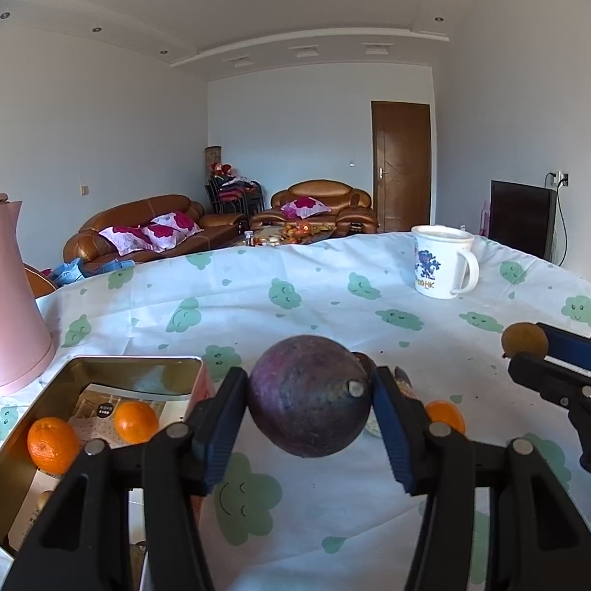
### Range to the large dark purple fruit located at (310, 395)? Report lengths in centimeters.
9.5 cm.

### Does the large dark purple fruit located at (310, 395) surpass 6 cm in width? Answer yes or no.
No.

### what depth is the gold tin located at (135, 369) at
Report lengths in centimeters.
21.9 cm.

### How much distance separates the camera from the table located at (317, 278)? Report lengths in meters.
0.450 m.

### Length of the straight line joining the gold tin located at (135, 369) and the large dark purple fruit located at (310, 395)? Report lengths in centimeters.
19.9 cm.

